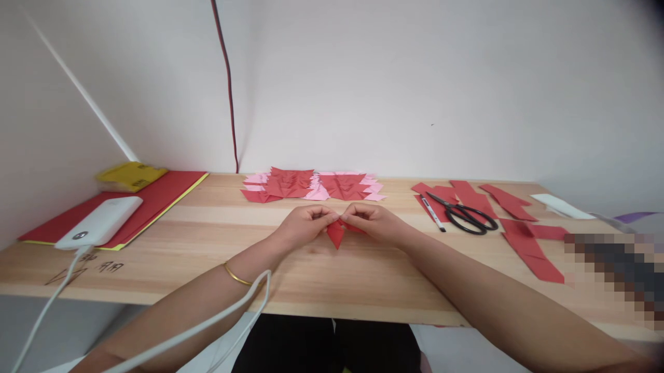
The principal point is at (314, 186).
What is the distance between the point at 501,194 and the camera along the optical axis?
425 mm

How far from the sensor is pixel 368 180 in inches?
18.64

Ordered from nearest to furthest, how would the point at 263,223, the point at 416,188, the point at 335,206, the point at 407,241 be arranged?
1. the point at 407,241
2. the point at 263,223
3. the point at 335,206
4. the point at 416,188

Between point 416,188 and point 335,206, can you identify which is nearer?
point 335,206

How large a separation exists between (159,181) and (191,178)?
8.5 cm

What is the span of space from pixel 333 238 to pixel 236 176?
15.33 inches

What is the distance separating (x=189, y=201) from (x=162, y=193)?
97 mm

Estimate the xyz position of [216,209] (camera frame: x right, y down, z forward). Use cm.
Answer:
(-23.4, 7.2, 39.1)

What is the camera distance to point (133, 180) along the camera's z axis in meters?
0.45

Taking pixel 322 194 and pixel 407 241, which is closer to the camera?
pixel 407 241

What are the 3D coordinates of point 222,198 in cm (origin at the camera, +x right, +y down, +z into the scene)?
(-23.6, 4.0, 42.1)

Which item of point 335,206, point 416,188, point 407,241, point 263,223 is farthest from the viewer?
point 416,188

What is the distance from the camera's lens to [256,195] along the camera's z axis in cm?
41.5

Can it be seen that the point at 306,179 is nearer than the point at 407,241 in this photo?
No

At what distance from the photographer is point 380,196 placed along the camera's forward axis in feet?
1.36

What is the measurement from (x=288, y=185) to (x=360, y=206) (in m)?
0.20

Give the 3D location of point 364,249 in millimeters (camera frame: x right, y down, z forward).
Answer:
(92, 157, 307)

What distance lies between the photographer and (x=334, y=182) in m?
0.44

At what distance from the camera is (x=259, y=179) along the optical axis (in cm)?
47.0

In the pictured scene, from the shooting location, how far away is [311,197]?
414mm

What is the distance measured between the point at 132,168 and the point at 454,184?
0.91 m

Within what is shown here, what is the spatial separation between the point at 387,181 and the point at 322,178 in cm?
18.3

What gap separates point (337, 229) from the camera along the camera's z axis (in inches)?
11.24
